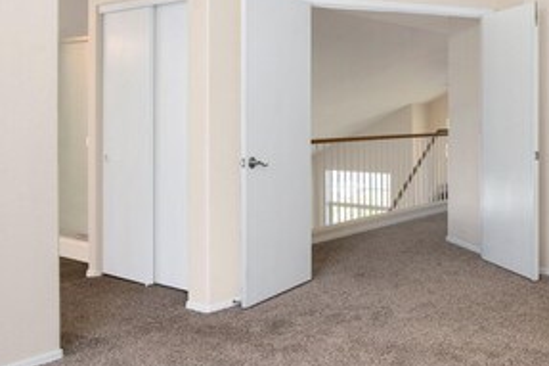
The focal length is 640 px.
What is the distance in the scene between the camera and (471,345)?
3.36 metres

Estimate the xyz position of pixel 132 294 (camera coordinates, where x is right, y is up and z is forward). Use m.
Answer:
(-0.92, -0.73, 4.58)

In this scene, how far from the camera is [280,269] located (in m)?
4.39

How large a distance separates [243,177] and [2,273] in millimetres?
1396

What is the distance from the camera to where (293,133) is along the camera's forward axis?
4.39m

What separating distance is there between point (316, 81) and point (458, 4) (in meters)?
3.64

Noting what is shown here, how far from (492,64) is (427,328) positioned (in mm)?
2271

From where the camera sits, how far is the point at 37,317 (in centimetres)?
338

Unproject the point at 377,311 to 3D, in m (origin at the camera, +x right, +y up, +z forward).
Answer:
(0.65, -0.79, 3.99)

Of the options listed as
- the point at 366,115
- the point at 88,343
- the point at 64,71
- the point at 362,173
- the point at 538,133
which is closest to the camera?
the point at 88,343

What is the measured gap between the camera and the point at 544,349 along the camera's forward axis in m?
3.25

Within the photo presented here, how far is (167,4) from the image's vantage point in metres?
4.46

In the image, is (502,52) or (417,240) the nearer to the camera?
(502,52)

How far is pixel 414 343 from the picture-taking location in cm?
342

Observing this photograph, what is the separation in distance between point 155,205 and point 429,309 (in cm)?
204

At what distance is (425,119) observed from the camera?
11776mm

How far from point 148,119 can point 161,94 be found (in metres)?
0.21

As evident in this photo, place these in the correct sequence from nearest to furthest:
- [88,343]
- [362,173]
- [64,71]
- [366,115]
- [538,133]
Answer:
[88,343], [538,133], [64,71], [362,173], [366,115]

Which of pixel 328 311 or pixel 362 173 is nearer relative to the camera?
pixel 328 311

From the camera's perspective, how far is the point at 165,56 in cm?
454

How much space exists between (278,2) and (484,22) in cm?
178

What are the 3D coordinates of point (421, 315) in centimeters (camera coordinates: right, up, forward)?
(91, -80, 389)

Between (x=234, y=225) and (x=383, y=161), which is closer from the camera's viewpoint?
(x=234, y=225)
